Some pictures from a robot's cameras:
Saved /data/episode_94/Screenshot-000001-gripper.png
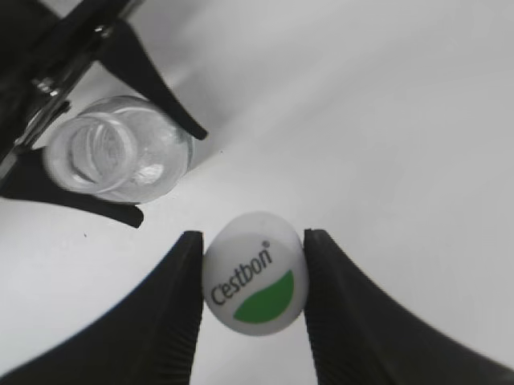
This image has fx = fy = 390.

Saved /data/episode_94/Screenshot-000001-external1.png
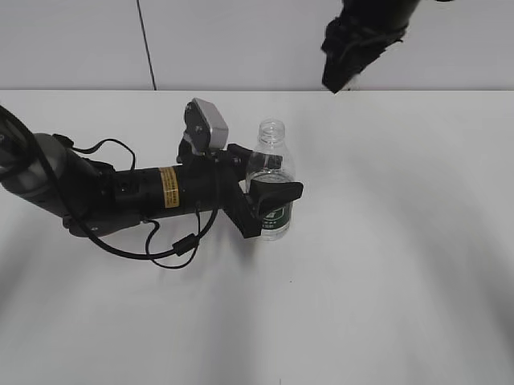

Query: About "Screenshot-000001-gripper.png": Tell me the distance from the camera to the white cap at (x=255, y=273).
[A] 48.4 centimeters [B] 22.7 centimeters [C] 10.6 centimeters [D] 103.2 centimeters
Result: C
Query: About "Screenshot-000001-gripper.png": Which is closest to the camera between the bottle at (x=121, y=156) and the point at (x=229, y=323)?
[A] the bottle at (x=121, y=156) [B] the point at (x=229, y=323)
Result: B
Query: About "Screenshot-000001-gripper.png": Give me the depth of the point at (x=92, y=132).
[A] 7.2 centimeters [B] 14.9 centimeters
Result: B
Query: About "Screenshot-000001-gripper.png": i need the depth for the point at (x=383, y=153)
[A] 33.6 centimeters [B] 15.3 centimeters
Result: A
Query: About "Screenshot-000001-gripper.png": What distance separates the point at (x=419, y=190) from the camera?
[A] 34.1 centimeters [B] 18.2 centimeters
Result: A
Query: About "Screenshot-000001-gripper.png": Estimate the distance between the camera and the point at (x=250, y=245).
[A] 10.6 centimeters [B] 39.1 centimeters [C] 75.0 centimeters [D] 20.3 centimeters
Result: A
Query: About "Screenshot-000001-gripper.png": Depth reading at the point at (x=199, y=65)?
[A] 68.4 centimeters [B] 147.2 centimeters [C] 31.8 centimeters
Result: C
